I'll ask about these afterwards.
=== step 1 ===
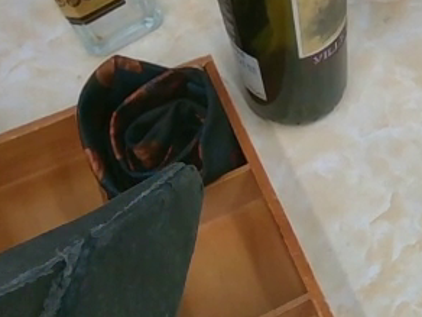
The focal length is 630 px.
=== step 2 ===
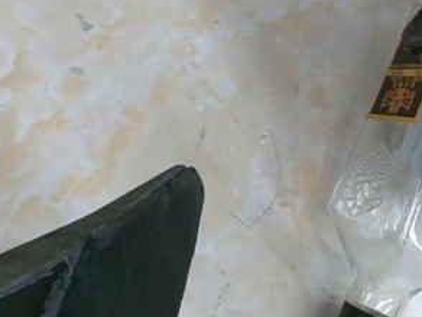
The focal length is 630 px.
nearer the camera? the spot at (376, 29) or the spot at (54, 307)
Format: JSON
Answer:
{"estimate": "spot at (54, 307)"}
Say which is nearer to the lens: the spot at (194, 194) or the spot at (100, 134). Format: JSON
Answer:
{"estimate": "spot at (194, 194)"}
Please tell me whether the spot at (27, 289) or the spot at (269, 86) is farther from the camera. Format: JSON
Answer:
{"estimate": "spot at (269, 86)"}
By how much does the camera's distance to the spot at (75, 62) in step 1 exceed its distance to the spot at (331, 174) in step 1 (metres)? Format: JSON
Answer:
{"estimate_m": 0.084}
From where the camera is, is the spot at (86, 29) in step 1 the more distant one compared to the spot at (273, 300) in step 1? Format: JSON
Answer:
{"estimate": true}
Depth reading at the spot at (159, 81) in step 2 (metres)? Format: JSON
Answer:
{"estimate_m": 0.342}
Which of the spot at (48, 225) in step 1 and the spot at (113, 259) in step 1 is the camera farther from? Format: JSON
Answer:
{"estimate": "spot at (48, 225) in step 1"}
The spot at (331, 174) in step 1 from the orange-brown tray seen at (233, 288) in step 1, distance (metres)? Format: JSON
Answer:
{"estimate_m": 0.096}
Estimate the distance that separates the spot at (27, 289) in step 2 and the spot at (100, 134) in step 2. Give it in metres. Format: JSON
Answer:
{"estimate_m": 0.246}
